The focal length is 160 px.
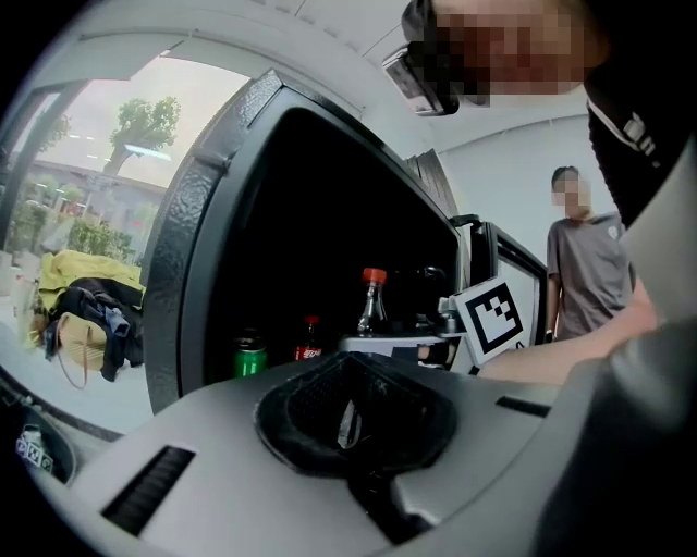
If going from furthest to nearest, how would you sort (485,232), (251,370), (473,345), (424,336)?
(485,232)
(251,370)
(424,336)
(473,345)

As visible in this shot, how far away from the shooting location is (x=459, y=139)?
1349mm

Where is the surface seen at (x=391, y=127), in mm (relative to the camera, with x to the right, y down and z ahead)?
(377, -1318, 1127)

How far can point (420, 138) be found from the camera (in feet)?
4.757

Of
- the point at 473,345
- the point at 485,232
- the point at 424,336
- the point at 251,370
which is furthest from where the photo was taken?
the point at 485,232

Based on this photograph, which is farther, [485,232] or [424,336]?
[485,232]

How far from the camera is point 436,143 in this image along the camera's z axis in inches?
60.76

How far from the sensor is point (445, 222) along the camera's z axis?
9.32 inches

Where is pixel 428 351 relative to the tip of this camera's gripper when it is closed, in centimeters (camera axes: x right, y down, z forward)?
(7.5, 2.5, 4.3)

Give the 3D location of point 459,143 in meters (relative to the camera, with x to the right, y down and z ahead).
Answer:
(1.271, -1.549, 1.364)

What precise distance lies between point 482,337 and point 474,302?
34mm

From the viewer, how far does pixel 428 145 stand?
5.030 feet

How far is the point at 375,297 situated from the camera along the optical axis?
0.661 feet

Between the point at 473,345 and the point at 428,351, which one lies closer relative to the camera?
the point at 473,345

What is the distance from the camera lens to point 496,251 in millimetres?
228

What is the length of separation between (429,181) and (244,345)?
3.382ft

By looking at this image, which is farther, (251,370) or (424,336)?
(251,370)

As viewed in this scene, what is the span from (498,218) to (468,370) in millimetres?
1709

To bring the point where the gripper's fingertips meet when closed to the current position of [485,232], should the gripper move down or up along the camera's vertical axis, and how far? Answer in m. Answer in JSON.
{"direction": "up", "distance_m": 0.133}

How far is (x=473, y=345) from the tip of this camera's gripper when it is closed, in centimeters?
10.7

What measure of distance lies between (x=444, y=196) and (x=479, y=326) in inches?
30.82

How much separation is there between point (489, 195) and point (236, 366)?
2032 mm

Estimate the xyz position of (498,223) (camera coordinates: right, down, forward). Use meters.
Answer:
(1.338, -0.479, 1.132)

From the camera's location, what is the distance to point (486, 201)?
48.15 inches

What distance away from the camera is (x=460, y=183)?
56.69 inches

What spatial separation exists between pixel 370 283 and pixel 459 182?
200.6cm

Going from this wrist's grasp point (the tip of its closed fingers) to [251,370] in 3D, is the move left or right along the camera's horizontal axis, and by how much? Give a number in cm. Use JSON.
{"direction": "left", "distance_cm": 13.9}
